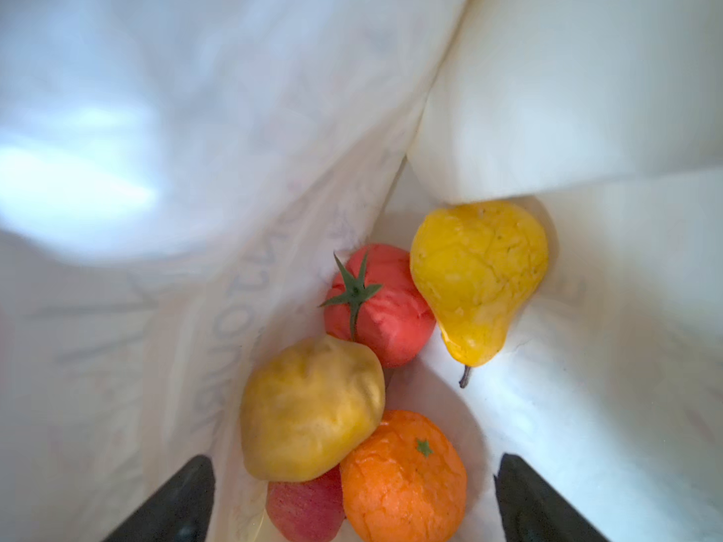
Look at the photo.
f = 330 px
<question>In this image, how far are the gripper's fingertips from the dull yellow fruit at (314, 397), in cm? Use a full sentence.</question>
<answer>Measured from the fingertips, the dull yellow fruit at (314, 397) is 7.3cm away.</answer>
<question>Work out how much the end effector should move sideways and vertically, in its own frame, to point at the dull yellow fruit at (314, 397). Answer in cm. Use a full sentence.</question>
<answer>Aligning the claw with the dull yellow fruit at (314, 397) in the gripper's own frame takes 1.8cm left and 3.4cm down.</answer>
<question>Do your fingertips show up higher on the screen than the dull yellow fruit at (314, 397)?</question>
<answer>No.</answer>
